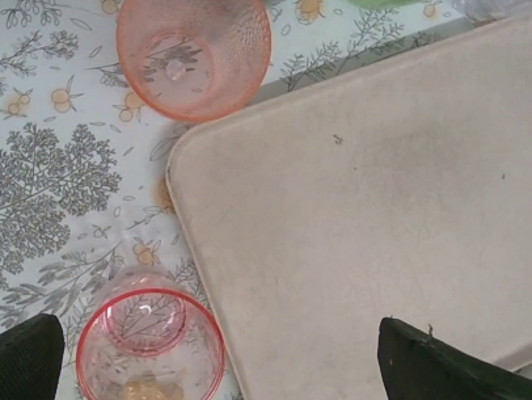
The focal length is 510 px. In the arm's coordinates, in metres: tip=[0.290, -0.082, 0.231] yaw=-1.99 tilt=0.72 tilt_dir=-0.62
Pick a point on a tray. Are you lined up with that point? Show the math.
Tray: at (444, 188)
Spot straight below the gripper: (168, 237)
Gap right in the image ≈ 0.211 m
Gap up in the image ≈ 0.034 m
Image right, in the arm's axes = (cos(yaw), sin(yaw)) = (cos(-1.99), sin(-1.99)) = (-0.407, -0.913)
Image up, in the arm's axes = (-sin(yaw), cos(yaw)) = (0.913, -0.407)
Move = gap right * image right + gap up * image up = 0.211 * (-0.407, -0.913) + 0.034 * (0.913, -0.407) = (-0.055, -0.206) m
Goal = tip + move = (0.290, -0.082) + (-0.055, -0.206) = (0.235, -0.288) m
Distance to move = sqrt((-0.055)^2 + (-0.206)^2) = 0.213 m
Lined up (within 0.02 m)? 0.213 >= 0.02, so no
